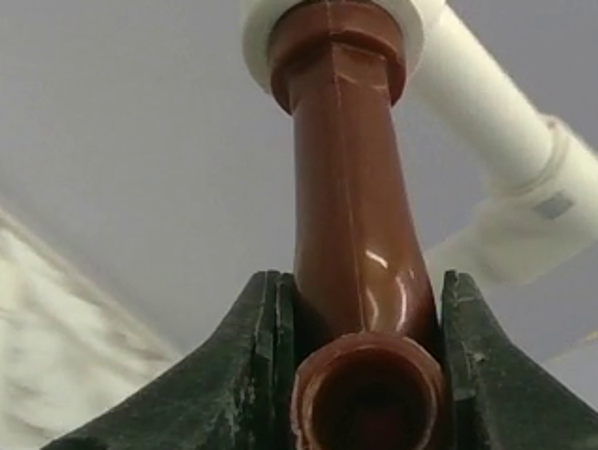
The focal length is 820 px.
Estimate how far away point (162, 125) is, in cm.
56.7
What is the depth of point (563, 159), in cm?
25.8
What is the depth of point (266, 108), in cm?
56.0
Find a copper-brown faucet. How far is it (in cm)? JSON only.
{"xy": [369, 401], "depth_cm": 11.3}
